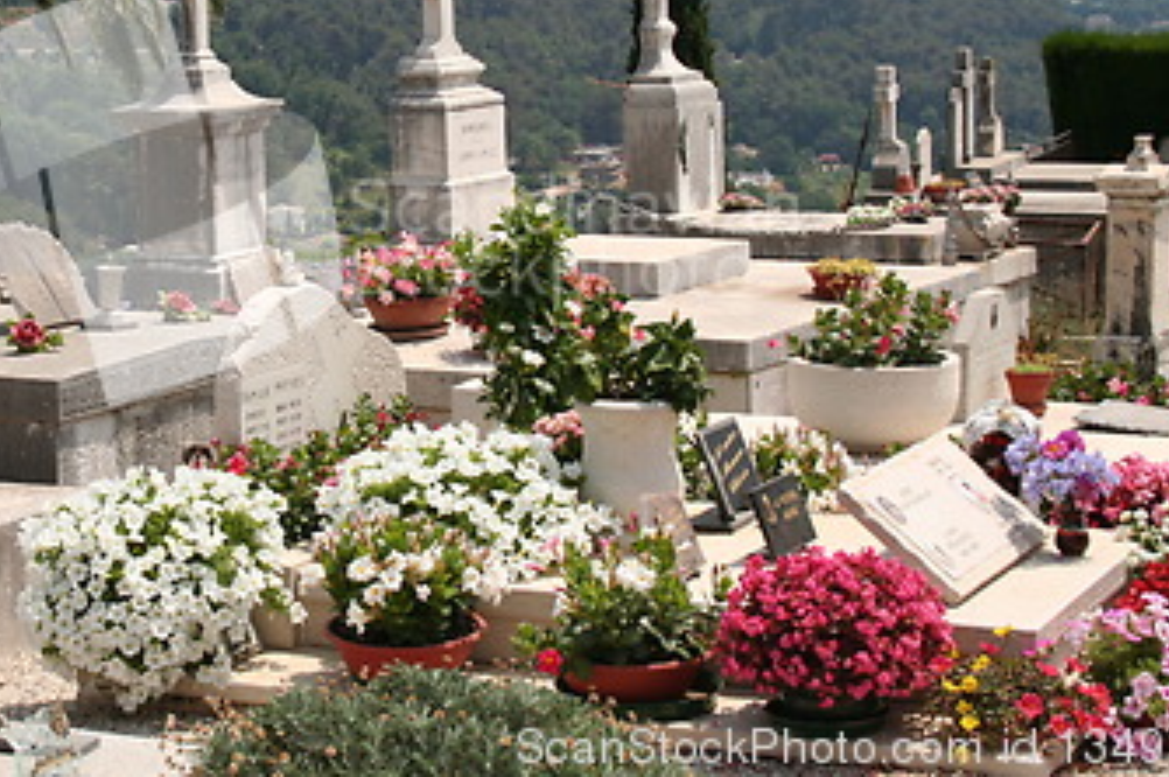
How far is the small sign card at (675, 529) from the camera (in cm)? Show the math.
Endpoints: (640, 498), (704, 568)
Actual size ≈ 32.7 cm
Size in pixels = √((704 − 640)² + (568 − 498)²) = 95 px
Focal length ≈ 2190 px
Depth = focal length × actual size / size in pixels = 2190 × 32.7 / 95 = 753.8 cm
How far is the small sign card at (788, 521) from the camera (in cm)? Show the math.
Endpoints: (775, 477), (794, 553)
Actual size ≈ 27.1 cm
Size in pixels = √((794 − 775)² + (553 − 477)²) = 78 px
Depth = focal length × actual size / size in pixels = 2190 × 27.1 / 78 = 760.9 cm
